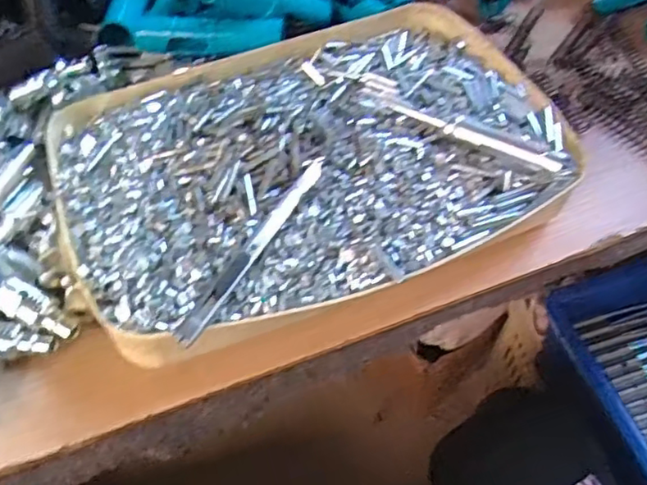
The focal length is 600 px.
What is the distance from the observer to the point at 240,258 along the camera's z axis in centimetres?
33.8

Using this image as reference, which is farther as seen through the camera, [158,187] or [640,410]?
[640,410]

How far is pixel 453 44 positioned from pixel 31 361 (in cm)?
39.0

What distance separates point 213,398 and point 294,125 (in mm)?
181

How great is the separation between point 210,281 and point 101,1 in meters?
0.332

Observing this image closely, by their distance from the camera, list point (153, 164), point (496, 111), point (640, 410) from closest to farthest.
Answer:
point (153, 164) < point (496, 111) < point (640, 410)

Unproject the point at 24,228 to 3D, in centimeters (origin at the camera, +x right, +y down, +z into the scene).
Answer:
(-20.2, -0.9, 39.5)

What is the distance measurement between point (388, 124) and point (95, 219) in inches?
8.14

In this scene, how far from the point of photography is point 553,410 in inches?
21.97

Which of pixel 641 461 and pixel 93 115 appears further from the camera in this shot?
pixel 641 461

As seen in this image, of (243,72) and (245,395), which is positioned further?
(243,72)

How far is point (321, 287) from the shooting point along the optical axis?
1.123ft

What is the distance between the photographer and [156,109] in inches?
17.02

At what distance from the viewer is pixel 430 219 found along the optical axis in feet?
1.240

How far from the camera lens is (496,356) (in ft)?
2.885

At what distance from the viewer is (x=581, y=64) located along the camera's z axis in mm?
532

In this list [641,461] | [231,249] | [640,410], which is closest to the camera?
[231,249]

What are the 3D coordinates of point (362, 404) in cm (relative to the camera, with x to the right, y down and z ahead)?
(5.9, 25.2, 94.6)

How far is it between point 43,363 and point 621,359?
0.521 meters

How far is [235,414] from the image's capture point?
36.0cm

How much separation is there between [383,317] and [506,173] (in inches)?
4.79

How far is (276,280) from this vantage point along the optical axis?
338 millimetres

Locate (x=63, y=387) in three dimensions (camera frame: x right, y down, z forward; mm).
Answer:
(-154, 86, 351)
